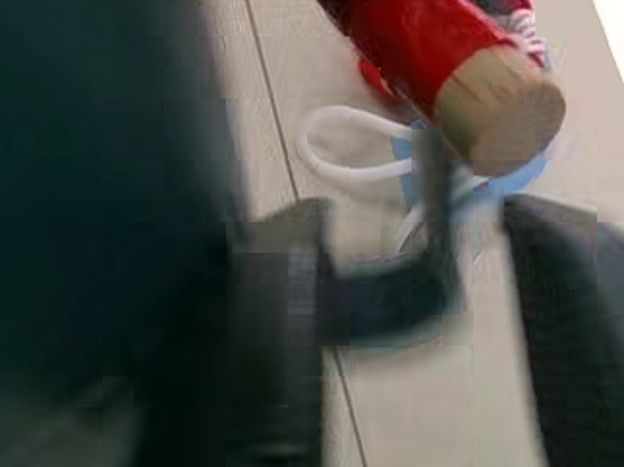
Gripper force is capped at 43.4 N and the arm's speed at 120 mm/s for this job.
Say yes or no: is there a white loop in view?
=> Yes, there is.
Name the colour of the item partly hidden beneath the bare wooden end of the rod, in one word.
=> Blue
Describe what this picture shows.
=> Blurry dark shapes, including gripper fingers, are in front of a pale surface with a red rod with a bare wooden end, a white loop and a partly hidden blue item.
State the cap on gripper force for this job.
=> 43.4 N
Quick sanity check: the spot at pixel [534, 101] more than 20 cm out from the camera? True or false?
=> False
